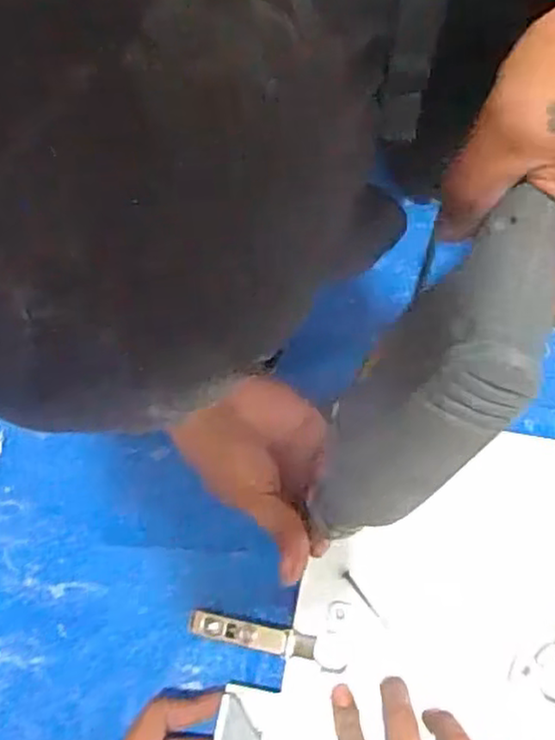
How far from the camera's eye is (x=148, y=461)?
21.06 inches

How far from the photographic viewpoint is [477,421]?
9.59 inches

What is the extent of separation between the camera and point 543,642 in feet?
1.480

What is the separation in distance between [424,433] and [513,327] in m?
0.063

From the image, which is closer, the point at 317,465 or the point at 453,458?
the point at 453,458

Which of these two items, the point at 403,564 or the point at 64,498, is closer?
the point at 403,564

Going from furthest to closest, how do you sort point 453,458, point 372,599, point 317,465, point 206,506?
point 206,506, point 372,599, point 317,465, point 453,458

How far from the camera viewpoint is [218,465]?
43.1 cm

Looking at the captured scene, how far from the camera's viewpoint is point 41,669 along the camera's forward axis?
0.498 meters

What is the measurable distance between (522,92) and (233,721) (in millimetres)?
405

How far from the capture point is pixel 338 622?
470mm

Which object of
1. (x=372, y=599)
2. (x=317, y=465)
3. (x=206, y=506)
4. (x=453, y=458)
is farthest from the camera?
(x=206, y=506)

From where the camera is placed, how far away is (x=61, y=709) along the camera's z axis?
486mm

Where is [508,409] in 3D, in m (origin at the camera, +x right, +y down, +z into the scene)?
(0.082, 0.013, 0.236)

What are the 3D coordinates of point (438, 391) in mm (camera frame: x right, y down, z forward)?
(58, 7, 242)

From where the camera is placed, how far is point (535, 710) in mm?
438

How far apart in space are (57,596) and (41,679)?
2.08 inches

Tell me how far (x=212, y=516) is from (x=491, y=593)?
0.207 metres

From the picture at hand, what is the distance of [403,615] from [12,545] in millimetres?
289

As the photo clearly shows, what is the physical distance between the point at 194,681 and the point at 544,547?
260 millimetres

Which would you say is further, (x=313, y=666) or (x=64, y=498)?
(x=64, y=498)

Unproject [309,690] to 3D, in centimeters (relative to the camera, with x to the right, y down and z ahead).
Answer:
(2.3, 20.9, 46.2)

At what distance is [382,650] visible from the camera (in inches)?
18.30
